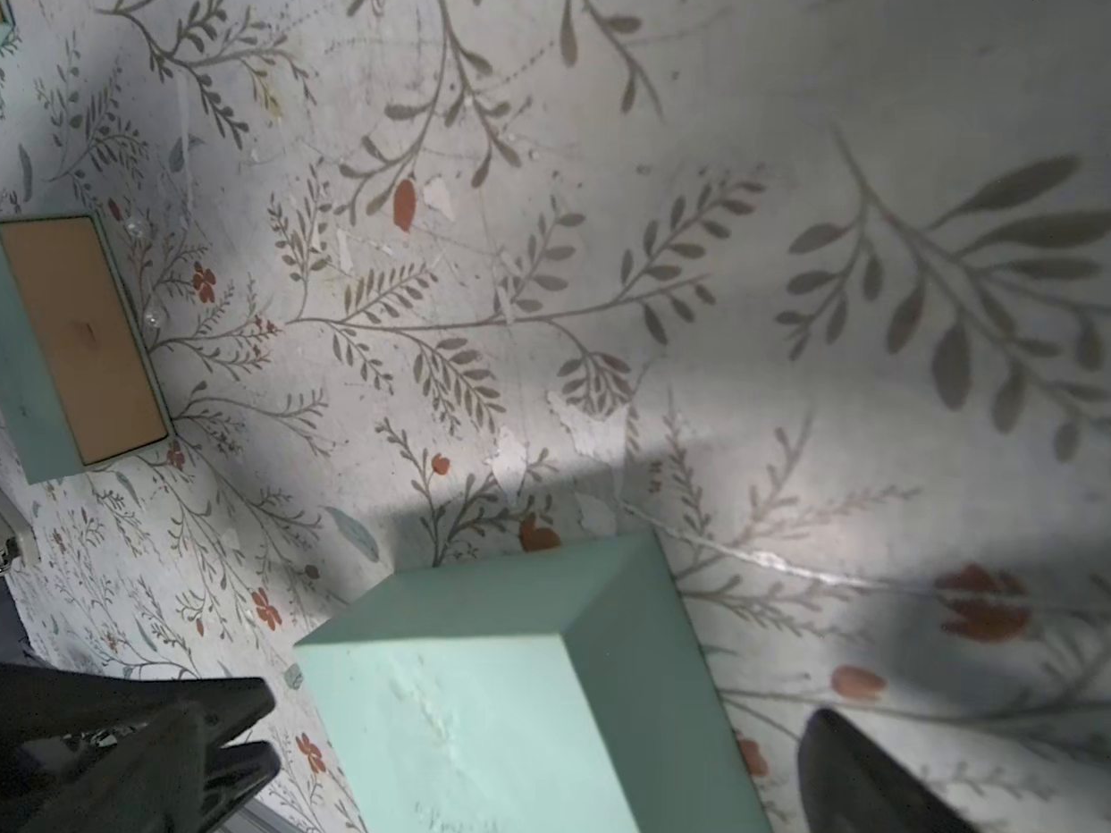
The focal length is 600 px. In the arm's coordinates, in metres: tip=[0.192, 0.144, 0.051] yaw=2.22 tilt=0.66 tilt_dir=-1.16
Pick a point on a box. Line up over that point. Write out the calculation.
Box: pixel (510, 688)
Where the gripper would land: (537, 712)
Offset right in the picture ~ -0.006 m
Offset up in the picture ~ 0.002 m
Picture right, in the arm's axes = (cos(yaw), sin(yaw)) = (cos(2.22), sin(2.22)) = (-0.605, 0.797)
Picture up, in the arm's axes = (-sin(yaw), cos(yaw)) = (-0.797, -0.605)
Move = offset right * picture right + offset up * picture up = -0.006 * (-0.605, 0.797) + 0.002 * (-0.797, -0.605) = (0.002, -0.006) m
New position = tip + move = (0.192, 0.144) + (0.002, -0.006) = (0.194, 0.138) m
Distance to move = sqrt(0.002**2 + (-0.006)**2) = 0.006 m
Lined up to begin with (within 0.02 m)? 0.006 < 0.02, so yes
